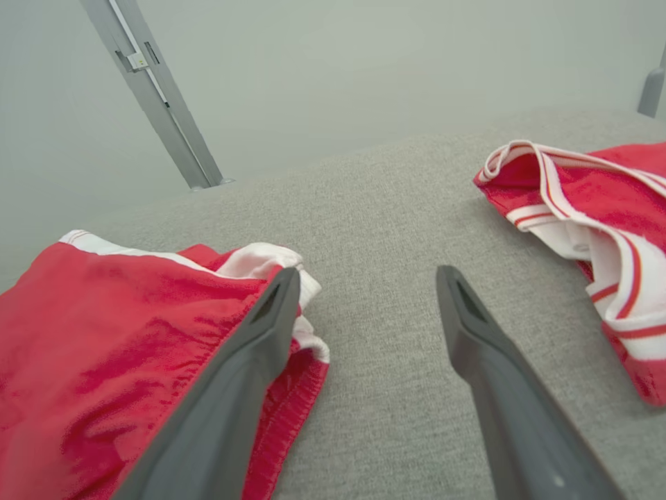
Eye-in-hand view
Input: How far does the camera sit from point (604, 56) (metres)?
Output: 0.647
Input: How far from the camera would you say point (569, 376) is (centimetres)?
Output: 14.0
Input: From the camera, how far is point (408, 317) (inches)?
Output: 7.1
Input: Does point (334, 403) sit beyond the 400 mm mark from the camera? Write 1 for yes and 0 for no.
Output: 0
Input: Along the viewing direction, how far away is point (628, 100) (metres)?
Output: 0.708
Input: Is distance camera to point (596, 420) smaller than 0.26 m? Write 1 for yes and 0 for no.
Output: 1
